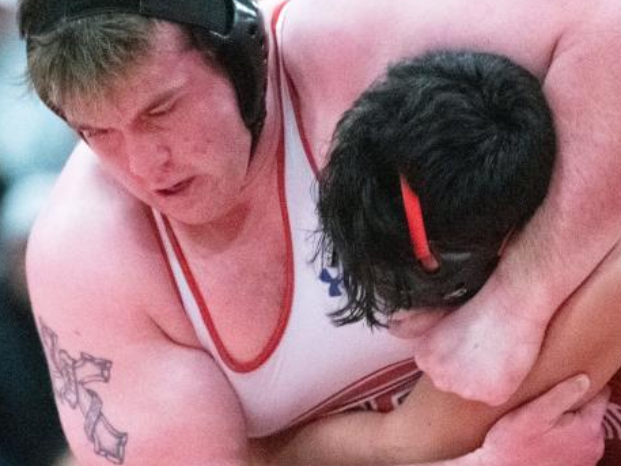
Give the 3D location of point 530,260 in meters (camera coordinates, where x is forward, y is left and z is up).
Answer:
(5.80, -0.33, -0.04)

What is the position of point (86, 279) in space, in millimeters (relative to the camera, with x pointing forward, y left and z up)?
(6393, 372, -77)

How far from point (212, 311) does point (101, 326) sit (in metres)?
0.19

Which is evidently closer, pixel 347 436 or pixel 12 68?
pixel 347 436

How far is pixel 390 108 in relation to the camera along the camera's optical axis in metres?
5.70

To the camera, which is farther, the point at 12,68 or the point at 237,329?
the point at 12,68

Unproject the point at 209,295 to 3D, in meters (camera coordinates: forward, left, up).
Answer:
(6.45, 0.17, -0.10)

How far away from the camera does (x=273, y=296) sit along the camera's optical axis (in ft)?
21.4

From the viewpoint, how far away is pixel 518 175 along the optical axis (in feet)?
18.7

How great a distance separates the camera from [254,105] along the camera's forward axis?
6.24 m

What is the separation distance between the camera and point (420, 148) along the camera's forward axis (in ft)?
18.3

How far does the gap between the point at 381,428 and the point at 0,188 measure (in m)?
6.09

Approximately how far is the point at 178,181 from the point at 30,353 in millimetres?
5586

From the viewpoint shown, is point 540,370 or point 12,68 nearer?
point 540,370

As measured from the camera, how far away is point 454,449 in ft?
20.4

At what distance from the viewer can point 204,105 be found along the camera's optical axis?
6041mm

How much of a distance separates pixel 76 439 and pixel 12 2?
6.48 m

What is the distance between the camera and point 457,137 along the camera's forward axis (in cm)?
560

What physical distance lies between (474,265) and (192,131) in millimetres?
515

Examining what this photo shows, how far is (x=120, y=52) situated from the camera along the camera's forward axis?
580 cm

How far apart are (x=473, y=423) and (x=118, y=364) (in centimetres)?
64
